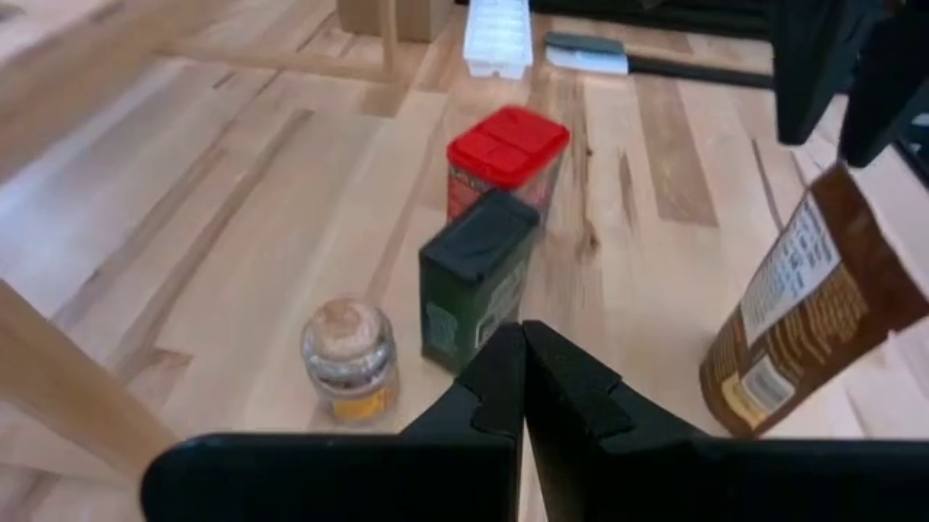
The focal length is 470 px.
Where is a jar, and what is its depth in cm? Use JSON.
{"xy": [350, 348], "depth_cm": 19.2}
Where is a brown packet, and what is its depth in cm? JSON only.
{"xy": [833, 296], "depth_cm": 16.9}
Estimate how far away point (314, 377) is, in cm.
20.2
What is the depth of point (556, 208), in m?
0.345
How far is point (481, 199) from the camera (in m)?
0.221
